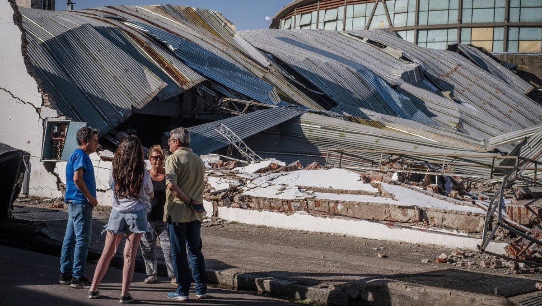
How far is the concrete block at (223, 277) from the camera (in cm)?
719.9
